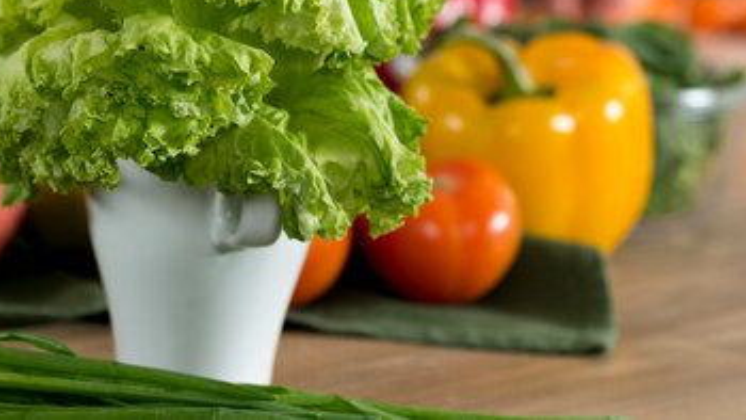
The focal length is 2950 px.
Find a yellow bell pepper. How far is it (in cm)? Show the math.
Location: (546, 126)
Edges: (429, 56), (649, 190)
Apparent size = √((649 - 429)² + (190 - 56)²) = 258 px
True size ≈ 11.3 cm
Distance from the camera = focal length · true size / apparent size = 2950 · 11.3 / 258 = 129.2 cm
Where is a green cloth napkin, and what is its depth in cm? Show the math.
Location: (493, 322)
Edges: (288, 318), (612, 301)
Apparent size = √((612 - 288)² + (318 - 301)²) = 324 px
True size ≈ 13.4 cm
Distance from the camera = focal length · true size / apparent size = 2950 · 13.4 / 324 = 122.0 cm
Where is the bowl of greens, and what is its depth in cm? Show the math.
Location: (676, 109)
Edges: (614, 24), (725, 186)
Apparent size = √((725 - 614)² + (186 - 24)²) = 196 px
True size ≈ 9.1 cm
Distance from the camera = focal length · true size / apparent size = 2950 · 9.1 / 196 = 137.0 cm
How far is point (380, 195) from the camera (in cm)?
103.8
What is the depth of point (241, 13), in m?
1.024
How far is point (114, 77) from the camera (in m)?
1.006
